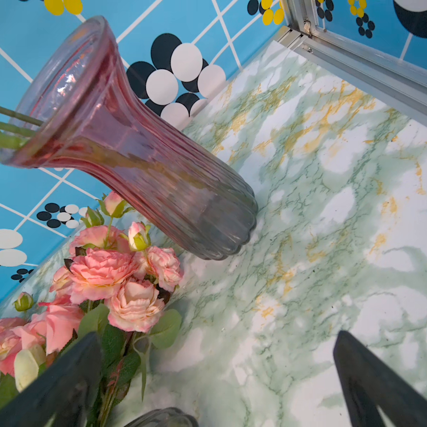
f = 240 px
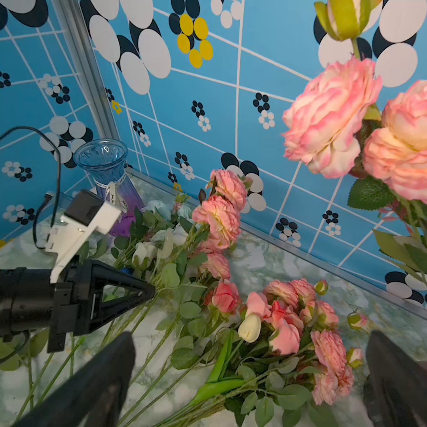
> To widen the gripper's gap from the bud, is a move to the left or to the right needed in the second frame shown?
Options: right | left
left
